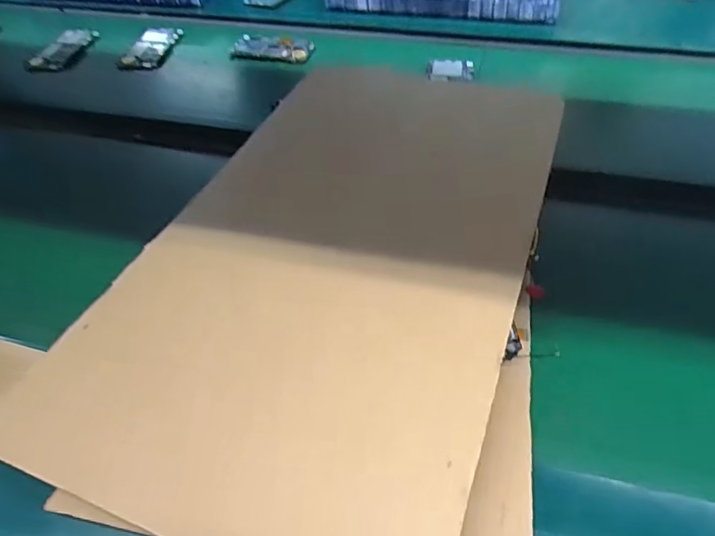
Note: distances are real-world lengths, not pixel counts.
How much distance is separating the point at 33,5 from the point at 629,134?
950 millimetres

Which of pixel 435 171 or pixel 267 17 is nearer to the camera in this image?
pixel 435 171

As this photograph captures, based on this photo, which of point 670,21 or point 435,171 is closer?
point 435,171

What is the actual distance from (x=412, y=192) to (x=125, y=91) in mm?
451

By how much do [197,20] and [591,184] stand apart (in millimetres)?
649

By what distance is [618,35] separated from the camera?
97.4cm

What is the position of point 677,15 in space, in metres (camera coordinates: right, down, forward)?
(0.609, -0.481, 0.974)

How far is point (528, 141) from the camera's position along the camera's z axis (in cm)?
47.7

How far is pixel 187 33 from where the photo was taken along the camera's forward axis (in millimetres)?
784

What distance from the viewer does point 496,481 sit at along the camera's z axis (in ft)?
1.065

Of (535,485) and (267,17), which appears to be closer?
(535,485)

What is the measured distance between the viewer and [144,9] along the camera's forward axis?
0.843m

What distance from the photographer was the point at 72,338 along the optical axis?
363 mm

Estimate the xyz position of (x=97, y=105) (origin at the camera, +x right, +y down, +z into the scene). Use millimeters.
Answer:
(-334, -208, 656)

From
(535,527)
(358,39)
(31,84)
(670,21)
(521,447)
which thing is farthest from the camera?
(670,21)

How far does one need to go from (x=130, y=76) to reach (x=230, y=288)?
472 millimetres

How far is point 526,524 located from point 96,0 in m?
0.970

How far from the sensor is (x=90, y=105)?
2.146 feet

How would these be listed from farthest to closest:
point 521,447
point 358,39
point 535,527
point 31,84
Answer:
point 358,39 → point 31,84 → point 521,447 → point 535,527

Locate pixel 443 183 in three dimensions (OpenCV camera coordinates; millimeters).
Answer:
(78, -77, 464)

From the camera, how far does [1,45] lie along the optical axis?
747 mm

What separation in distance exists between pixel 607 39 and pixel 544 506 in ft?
3.102

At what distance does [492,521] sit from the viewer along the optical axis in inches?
12.17
